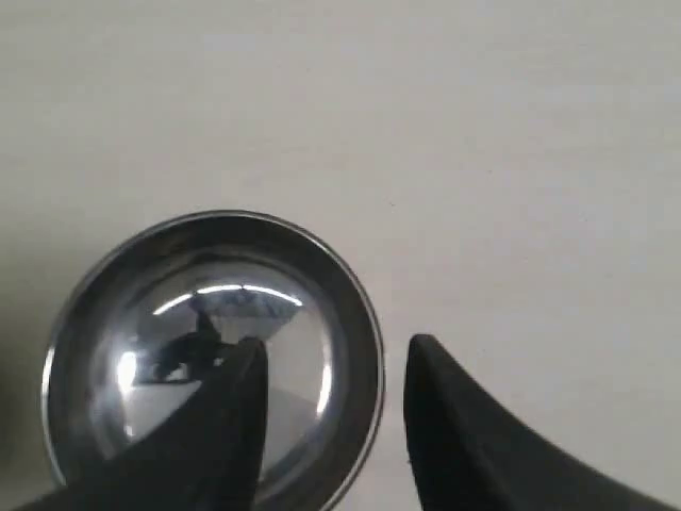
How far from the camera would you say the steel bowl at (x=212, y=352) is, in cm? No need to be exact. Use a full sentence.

The steel bowl at (x=212, y=352) sits 27 cm from the camera.

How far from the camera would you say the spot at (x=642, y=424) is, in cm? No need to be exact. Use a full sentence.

The spot at (x=642, y=424) sits 26 cm from the camera.

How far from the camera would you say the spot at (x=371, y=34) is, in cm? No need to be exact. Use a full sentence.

The spot at (x=371, y=34) sits 32 cm from the camera.

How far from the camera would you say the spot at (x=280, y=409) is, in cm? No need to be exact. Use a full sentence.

The spot at (x=280, y=409) sits 27 cm from the camera.

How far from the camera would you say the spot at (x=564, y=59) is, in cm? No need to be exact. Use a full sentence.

The spot at (x=564, y=59) sits 31 cm from the camera.

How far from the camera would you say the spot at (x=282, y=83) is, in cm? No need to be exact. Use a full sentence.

The spot at (x=282, y=83) sits 31 cm from the camera.

